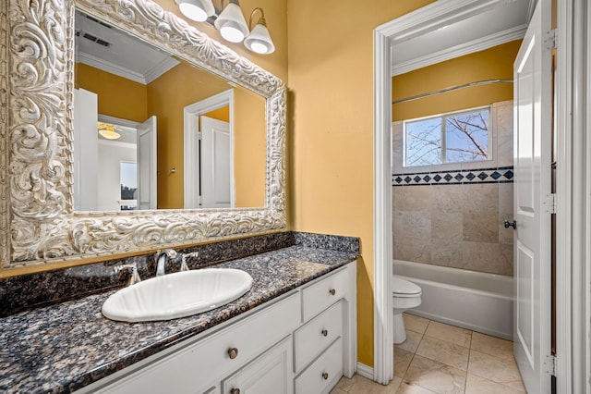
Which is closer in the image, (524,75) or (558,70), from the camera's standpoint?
(558,70)

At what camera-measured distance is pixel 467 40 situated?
2.40m

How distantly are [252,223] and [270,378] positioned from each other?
0.82 metres

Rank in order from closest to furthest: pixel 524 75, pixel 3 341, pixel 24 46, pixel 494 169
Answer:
pixel 3 341 → pixel 24 46 → pixel 524 75 → pixel 494 169

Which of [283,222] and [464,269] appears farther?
[464,269]

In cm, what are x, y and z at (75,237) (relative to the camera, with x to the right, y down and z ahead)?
(-77, 14, 90)

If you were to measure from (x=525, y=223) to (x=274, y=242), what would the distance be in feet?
4.83

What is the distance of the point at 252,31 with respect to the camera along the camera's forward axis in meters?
1.47

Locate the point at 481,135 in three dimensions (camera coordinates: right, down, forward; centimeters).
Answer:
(180, -59, 247)

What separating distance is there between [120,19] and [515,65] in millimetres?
2280

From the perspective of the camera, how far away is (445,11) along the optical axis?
131 centimetres

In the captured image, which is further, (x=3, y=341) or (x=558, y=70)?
(x=558, y=70)

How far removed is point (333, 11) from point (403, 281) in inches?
82.6

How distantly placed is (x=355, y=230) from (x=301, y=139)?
750 millimetres

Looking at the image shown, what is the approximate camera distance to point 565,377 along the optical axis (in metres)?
1.10

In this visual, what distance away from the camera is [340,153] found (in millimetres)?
1654

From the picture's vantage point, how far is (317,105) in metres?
1.76

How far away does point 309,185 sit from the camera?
1.80 meters

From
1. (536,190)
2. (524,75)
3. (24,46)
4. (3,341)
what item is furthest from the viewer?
(524,75)

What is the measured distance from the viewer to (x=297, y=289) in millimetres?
1112

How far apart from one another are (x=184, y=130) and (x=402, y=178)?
2446 millimetres

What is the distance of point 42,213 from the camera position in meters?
0.82

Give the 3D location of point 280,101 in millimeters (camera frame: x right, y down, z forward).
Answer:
(-106, -663, 1772)
